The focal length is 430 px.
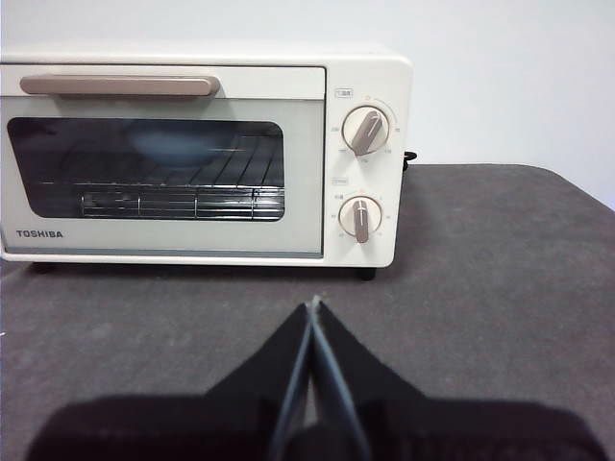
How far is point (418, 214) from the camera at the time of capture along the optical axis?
0.57 metres

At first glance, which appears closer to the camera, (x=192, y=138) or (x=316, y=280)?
(x=192, y=138)

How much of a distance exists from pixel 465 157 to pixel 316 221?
0.48m

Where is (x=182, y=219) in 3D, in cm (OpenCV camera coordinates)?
(-11.8, -0.9, 38.4)

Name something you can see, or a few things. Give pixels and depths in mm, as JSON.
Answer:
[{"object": "oven", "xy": [365, 107], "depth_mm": 330}]

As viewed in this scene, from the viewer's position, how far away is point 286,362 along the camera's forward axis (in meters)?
0.09

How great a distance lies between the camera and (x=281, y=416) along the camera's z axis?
7.7cm

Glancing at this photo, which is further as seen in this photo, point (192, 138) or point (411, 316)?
point (411, 316)

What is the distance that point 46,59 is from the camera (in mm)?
314

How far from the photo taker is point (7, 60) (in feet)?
1.03

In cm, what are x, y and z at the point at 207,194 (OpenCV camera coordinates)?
(-9.4, -3.0, 37.5)

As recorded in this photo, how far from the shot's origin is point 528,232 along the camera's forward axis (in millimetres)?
525

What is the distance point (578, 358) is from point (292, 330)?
311mm

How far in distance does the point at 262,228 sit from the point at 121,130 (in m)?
0.14

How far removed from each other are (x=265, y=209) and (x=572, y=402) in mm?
269

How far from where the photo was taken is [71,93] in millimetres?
306

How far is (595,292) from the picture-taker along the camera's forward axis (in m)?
0.41

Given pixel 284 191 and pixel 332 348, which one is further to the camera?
pixel 284 191
